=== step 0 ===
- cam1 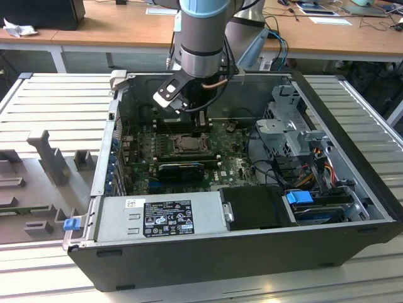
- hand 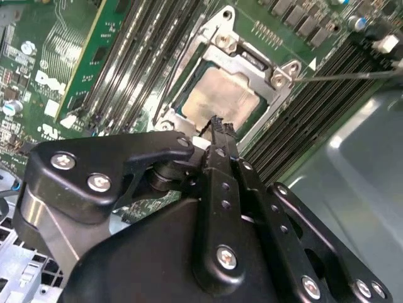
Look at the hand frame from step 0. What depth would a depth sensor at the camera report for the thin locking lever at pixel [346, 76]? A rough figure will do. About 7 inches.
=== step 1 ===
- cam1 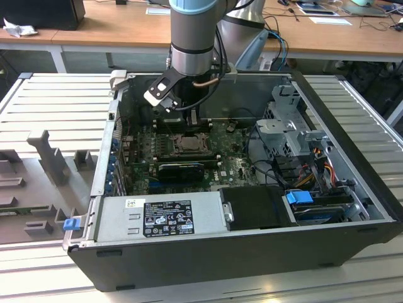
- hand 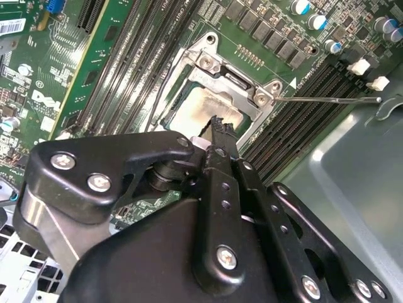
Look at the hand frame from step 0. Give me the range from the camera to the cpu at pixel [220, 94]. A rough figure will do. I'd estimate 7 inches.
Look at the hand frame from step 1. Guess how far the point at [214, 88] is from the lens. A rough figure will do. I'd estimate 7 inches.
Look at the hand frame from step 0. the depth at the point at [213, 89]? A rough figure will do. 6 inches from the camera.
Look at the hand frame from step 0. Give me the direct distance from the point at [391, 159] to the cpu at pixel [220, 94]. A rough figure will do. About 4 inches.
